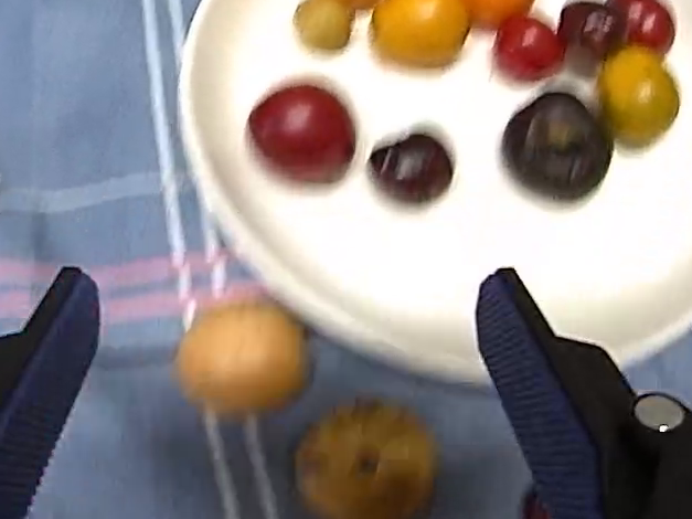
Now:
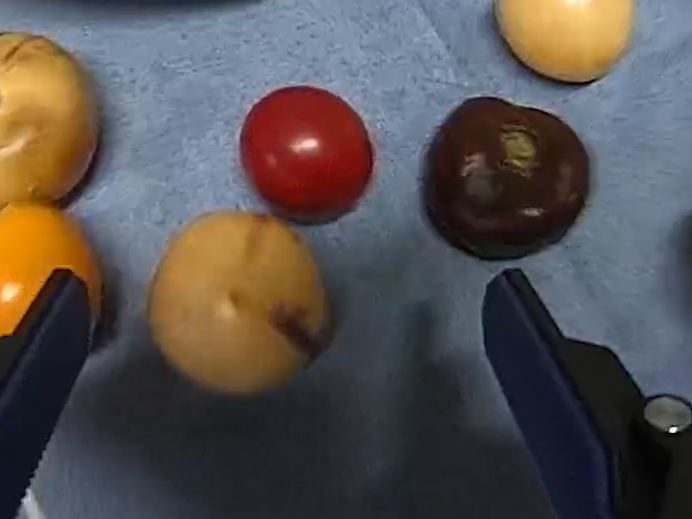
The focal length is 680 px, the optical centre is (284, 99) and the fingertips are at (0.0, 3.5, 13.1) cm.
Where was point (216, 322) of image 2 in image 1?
out of view
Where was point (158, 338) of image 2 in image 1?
out of view
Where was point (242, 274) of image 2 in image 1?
out of view
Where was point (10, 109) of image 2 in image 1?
[385, 475]
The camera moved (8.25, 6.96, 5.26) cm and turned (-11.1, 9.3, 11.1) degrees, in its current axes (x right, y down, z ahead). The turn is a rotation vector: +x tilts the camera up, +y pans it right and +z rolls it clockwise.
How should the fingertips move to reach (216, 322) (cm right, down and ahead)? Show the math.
Match in image 1: out of view, so can't triangulate
Depth ≈ 13.3 cm
Right of the camera ≈ -1.4 cm
Down from the camera ≈ 4.6 cm
Offset = (right, down, depth) - fingertips = (-1.4, 4.6, 13.3) - (0.0, 3.5, 13.1) = (-1.4, 1.1, 0.2) cm
Between the fingers? maybe
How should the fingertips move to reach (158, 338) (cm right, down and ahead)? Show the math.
Match in image 1: out of view, so can't triangulate
Depth ≈ 14.1 cm
Right of the camera ≈ -2.8 cm
Down from the camera ≈ 5.3 cm
Offset = (right, down, depth) - fingertips = (-2.8, 5.3, 14.1) - (0.0, 3.5, 13.1) = (-2.8, 1.8, 1.0) cm
Between the fingers? no
